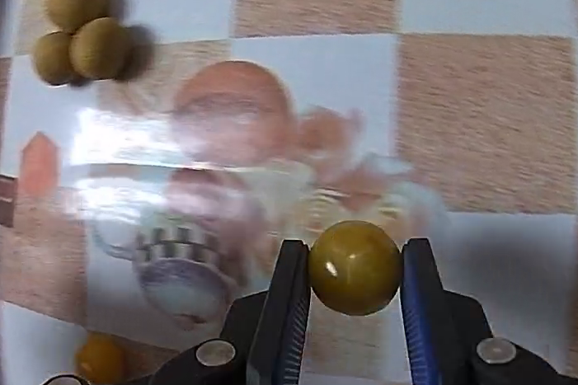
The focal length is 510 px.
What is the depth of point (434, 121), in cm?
18.0
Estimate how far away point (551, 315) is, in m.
0.162
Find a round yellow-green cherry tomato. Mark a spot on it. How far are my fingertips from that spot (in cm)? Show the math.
Where the fingertips would meet: at (356, 268), depth ≈ 12.9 cm
Round yellow-green cherry tomato: at (354, 268), depth ≈ 10.9 cm
Ahead = object depth − fingertip depth = 10.9 − 12.9 = -2.0 cm
Right of the fingertips ≈ -0.1 cm
Down from the fingertips ≈ -0.6 cm
Distance = √(ahead² + right² + down²) = √((-2.0)² + (-0.1)² + (-0.6)²) = 2.1 cm
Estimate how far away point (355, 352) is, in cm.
17.4
